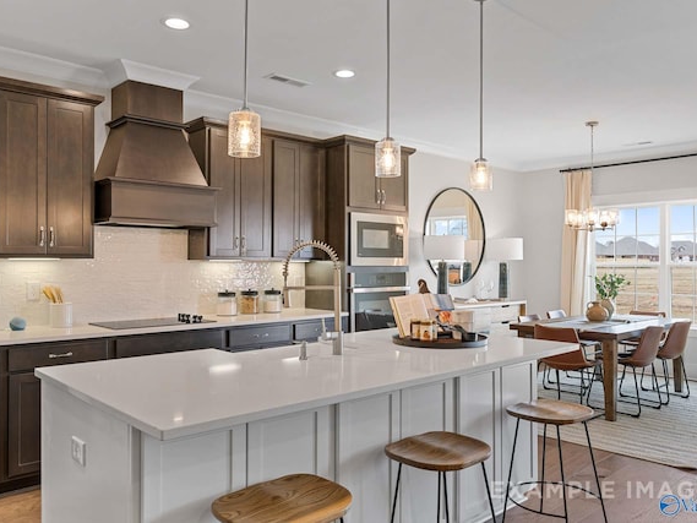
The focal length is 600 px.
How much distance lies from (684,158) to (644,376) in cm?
256

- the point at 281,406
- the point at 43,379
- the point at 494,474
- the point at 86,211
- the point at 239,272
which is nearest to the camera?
the point at 281,406

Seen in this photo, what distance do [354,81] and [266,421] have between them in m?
3.12

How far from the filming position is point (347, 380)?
2.20m

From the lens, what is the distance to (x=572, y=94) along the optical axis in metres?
4.92

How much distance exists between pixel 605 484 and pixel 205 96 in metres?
4.03

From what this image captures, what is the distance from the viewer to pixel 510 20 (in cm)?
342

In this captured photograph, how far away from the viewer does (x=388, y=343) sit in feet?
10.4

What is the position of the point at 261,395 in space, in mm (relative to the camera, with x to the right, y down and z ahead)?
(-286, 439, 1963)

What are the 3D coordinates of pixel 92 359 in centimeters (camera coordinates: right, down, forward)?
(-161, 61, 374)

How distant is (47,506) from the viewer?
2430 millimetres

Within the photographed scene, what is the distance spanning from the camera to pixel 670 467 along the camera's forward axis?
3.91m

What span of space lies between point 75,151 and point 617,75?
390 centimetres

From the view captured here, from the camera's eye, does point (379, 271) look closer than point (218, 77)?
No

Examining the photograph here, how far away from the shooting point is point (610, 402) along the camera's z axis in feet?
16.4

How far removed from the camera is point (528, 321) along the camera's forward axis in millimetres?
6049

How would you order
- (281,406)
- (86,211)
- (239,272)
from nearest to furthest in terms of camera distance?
(281,406) < (86,211) < (239,272)

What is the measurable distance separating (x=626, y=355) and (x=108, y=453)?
5.11 m

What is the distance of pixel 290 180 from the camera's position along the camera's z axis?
208 inches

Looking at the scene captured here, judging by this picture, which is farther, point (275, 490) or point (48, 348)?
point (48, 348)

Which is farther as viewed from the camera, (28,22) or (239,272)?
(239,272)

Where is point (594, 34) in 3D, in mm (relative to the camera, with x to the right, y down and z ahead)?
(1506, -1386, 3655)

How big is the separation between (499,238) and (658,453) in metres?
4.04
